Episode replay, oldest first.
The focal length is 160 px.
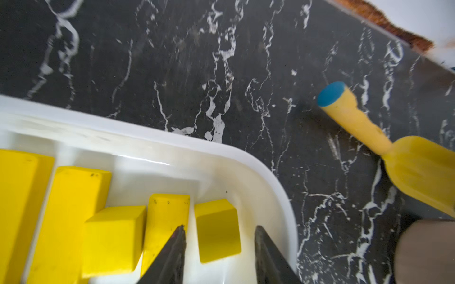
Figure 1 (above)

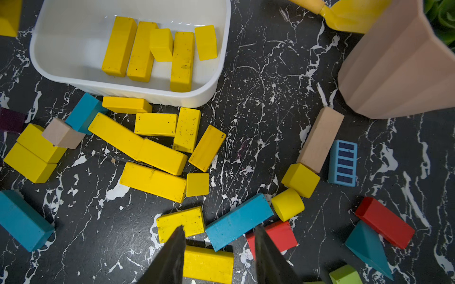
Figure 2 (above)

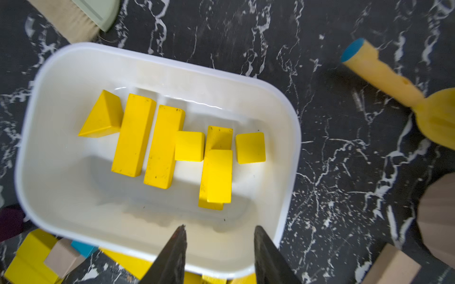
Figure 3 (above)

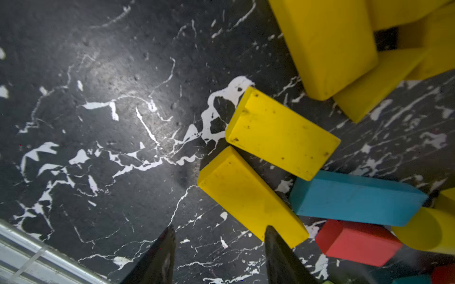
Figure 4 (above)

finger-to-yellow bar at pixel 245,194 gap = 1.0 inches
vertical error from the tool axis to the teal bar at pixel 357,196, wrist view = up by 0.4 inches
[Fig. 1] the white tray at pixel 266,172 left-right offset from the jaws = right by 0.9 inches
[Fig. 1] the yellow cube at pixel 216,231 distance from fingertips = 0.6 inches
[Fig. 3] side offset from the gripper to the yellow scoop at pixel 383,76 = right by 7.1 inches
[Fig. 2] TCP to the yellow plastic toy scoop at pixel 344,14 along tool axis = 10.3 inches
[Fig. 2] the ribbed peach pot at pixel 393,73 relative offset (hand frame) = right by 7.0 inches; up by 3.0 inches; forward by 4.6 inches
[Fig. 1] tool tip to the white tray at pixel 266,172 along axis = 0.4 inches
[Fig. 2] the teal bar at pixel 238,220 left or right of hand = right
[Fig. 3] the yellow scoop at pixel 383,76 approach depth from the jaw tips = 5.1 inches
